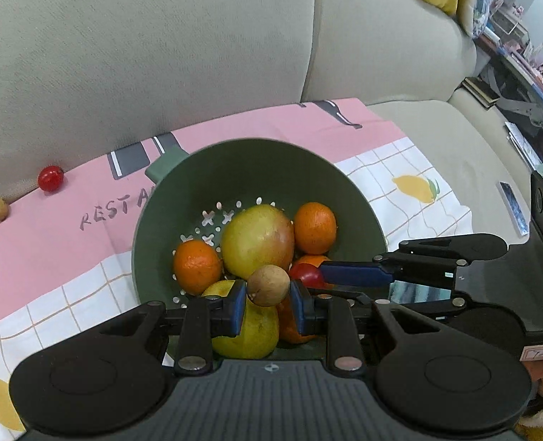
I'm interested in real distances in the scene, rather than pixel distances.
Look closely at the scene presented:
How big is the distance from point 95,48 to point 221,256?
243 millimetres

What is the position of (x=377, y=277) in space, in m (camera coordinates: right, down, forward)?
(0.070, 0.037, 0.164)

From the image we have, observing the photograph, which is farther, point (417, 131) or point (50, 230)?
point (417, 131)

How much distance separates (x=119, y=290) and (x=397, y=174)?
1.182 ft

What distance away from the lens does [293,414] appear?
4.4 centimetres

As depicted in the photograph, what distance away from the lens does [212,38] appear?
0.247m

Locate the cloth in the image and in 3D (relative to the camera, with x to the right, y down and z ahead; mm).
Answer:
[56, 242], at (-207, 20, 194)

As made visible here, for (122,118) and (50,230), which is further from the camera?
(122,118)

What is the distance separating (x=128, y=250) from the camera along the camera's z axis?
0.679 feet

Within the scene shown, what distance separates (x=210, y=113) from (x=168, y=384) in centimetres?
32.4

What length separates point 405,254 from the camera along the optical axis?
0.159 meters

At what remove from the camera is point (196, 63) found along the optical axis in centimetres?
25.9

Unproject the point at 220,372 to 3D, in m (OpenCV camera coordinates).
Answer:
(-0.013, 0.037, 0.057)

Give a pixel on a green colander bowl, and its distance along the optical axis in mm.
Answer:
[255,163], 225 mm

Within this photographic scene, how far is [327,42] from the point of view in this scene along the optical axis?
0.340 m

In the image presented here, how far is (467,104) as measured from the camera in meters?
0.688

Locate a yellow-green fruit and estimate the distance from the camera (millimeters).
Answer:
(248, 334), 148 millimeters

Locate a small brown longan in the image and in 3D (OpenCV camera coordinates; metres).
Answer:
(268,286), at (-0.001, 0.035, 0.137)

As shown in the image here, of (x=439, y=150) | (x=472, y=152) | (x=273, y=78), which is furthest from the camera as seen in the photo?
(x=472, y=152)

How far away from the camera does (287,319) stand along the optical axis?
18.3 centimetres

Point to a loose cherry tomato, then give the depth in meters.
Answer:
[51, 178], 0.210 meters

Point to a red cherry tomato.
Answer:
(307, 275)

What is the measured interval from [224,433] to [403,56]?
650mm
